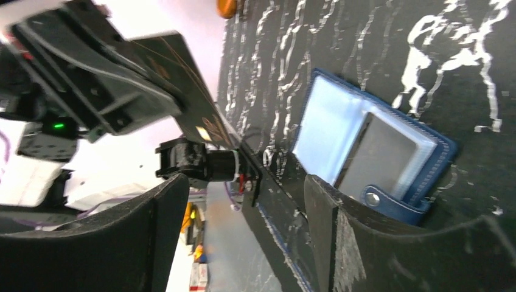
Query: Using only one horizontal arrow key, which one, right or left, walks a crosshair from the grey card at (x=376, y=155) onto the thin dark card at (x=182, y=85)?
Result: Left.
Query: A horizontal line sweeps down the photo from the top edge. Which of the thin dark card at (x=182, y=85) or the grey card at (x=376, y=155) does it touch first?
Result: The thin dark card.
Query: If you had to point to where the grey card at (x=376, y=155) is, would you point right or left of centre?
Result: Right.
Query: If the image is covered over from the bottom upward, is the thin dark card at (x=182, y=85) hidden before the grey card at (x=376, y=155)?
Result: No.
